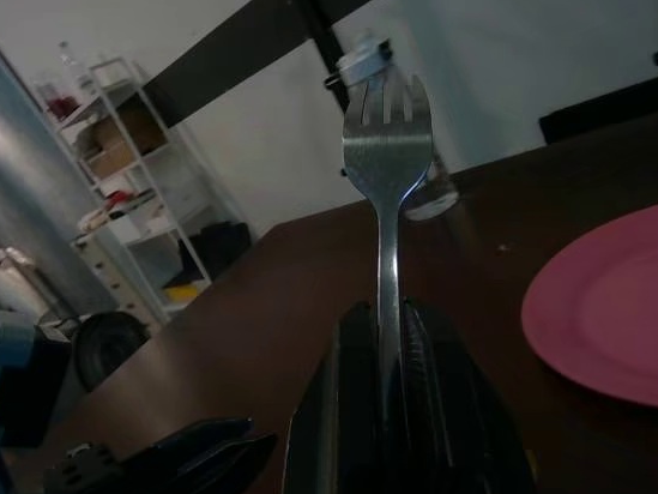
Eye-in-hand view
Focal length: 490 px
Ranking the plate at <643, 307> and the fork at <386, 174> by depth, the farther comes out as the plate.
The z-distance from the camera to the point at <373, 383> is 76 mm.
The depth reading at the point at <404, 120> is 121 mm.
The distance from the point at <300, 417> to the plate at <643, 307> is 317 mm.
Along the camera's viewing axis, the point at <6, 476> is 188 mm out.
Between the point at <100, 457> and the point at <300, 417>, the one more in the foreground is the point at <300, 417>.
